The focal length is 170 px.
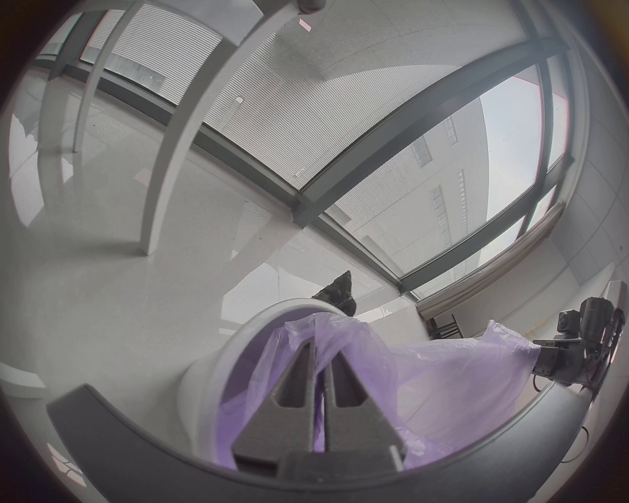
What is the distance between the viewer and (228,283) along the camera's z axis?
0.336 metres

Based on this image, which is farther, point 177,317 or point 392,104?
point 392,104

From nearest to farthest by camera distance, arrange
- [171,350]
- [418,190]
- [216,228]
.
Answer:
[171,350] < [216,228] < [418,190]

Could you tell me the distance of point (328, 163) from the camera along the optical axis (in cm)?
65.4

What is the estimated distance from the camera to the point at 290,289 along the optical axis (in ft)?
1.543

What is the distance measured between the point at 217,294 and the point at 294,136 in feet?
1.942

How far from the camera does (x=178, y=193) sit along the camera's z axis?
32.7cm

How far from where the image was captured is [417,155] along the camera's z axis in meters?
0.660

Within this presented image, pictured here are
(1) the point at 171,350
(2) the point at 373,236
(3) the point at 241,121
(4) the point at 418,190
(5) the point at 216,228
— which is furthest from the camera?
(2) the point at 373,236

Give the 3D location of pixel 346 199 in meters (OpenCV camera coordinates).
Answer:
(0.154, -0.260, 0.815)

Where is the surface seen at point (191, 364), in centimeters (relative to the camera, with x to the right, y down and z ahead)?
(-20.1, 18.3, 20.5)

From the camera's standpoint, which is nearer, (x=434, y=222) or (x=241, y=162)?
(x=241, y=162)

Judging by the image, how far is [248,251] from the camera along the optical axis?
0.425 meters

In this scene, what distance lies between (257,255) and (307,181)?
0.432 metres

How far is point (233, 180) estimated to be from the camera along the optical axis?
1.693 ft

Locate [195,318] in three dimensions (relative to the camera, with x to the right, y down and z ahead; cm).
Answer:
(-21.2, 11.7, 24.8)

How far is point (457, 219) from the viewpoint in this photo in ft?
3.360

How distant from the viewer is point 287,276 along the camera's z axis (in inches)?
19.19

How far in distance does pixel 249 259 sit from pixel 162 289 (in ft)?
0.710

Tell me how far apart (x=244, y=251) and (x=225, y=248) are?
0.180ft

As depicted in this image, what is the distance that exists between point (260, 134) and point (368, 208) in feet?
2.047

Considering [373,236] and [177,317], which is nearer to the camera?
[177,317]

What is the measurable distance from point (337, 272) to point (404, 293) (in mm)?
1172
